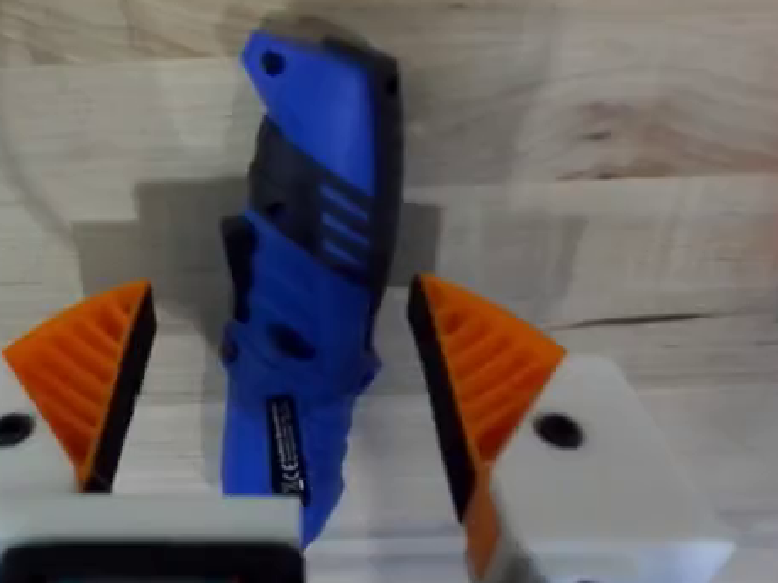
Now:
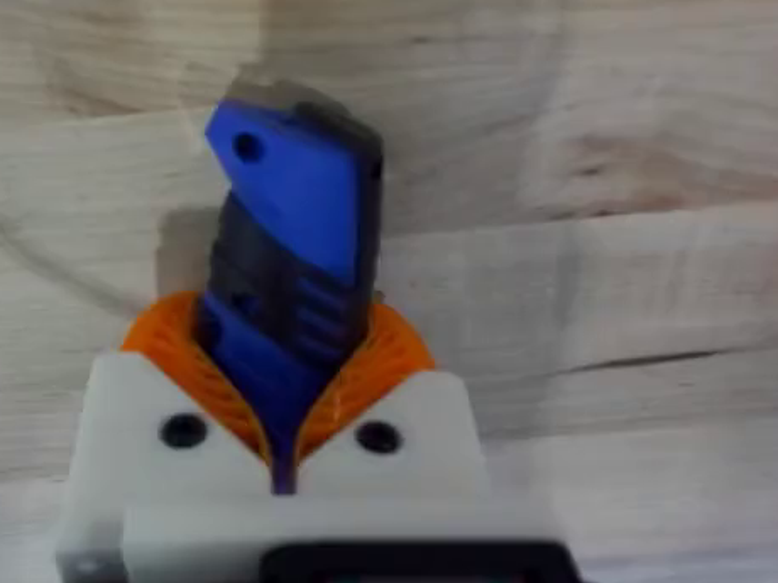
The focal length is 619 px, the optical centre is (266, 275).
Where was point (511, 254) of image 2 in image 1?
[523, 210]
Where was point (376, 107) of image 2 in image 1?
[414, 65]
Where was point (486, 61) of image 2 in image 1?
[511, 30]
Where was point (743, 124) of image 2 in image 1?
[728, 101]
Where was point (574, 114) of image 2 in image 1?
[584, 83]
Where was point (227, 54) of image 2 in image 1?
[288, 9]
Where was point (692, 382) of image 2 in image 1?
[677, 344]
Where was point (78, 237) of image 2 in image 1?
[138, 170]
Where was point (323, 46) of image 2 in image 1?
[373, 7]
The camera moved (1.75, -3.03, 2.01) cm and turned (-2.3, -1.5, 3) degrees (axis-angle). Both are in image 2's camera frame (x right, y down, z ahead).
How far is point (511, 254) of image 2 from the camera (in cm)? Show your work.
Same point in image 1: (523, 210)
Lens distortion: small
With the camera's turn undone = (523, 210) rotated by (2.3, 1.5, -3) degrees = (539, 170)
Disparity in y = 170 - 254 = -84 px
Pixels from centre = 170 - 275 = -105 px
Depth = (focal length × move down - pixels from centre × move ahead) / disparity = (619 × (-3.03) - (-105) × 2.01) / (-84) = (-1875.57 - (-211.05)) / (-84) = -1664.52 / (-84) = 19.8 cm
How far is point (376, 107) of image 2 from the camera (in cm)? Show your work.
Same point in image 1: (414, 65)
Lens distortion: small
With the camera's turn undone = (414, 65) rotated by (2.3, 1.5, -3) degrees = (421, 27)
Disparity in y = 27 - 107 = -80 px
Pixels from centre = 27 - 275 = -248 px
Depth = (focal length × move down - pixels from centre × move ahead) / disparity = (619 × (-3.03) - (-248) × 2.01) / (-80) = (-1875.57 - (-498.48)) / (-80) = -1377.09 / (-80) = 17.2 cm
